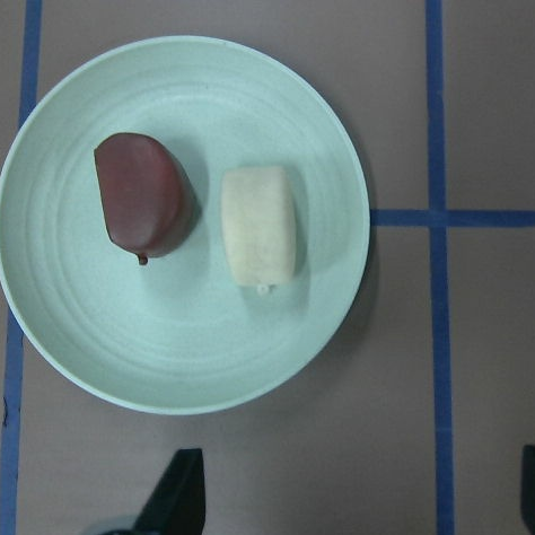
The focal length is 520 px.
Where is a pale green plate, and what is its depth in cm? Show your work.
Position in the image: (164, 338)
Opposite edges: (181, 36), (181, 413)
Size in the image = 413 - 36 = 377 px
Physical size ≈ 19.9 cm
Depth = focal length × physical size / size in the image = 520 × 19.9 / 377 = 27.4 cm
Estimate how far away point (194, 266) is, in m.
0.295
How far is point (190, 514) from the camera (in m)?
0.131
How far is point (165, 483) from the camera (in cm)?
12.5
